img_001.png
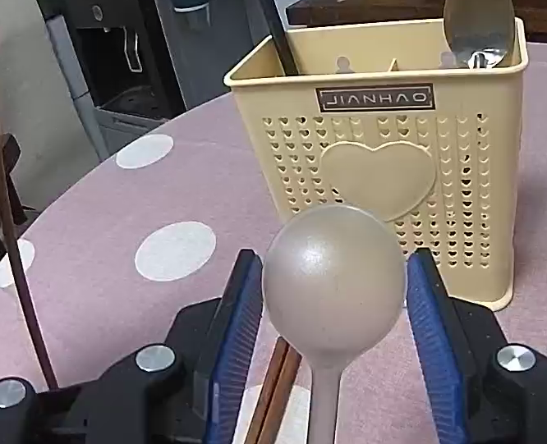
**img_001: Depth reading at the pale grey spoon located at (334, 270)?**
approximately 0.118 metres

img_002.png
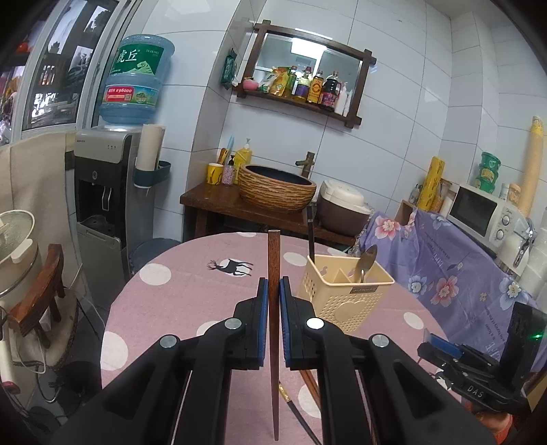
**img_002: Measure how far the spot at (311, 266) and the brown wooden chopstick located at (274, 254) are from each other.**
approximately 0.183 metres

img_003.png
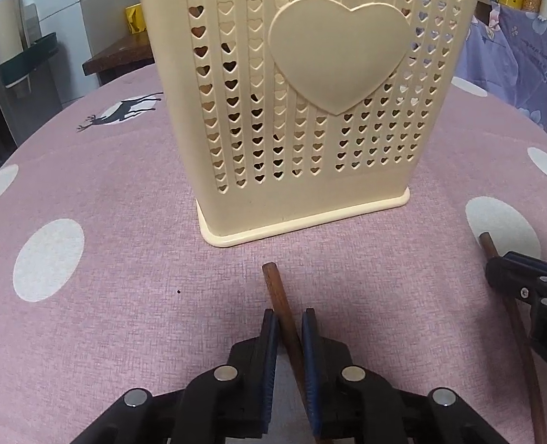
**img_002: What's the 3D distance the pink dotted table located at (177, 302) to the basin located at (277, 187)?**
approximately 0.609 metres

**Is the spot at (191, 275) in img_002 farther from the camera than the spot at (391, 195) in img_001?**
yes

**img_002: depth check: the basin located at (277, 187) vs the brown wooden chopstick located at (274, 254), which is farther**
the basin

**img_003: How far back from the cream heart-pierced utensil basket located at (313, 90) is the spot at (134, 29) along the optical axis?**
approximately 0.626 metres

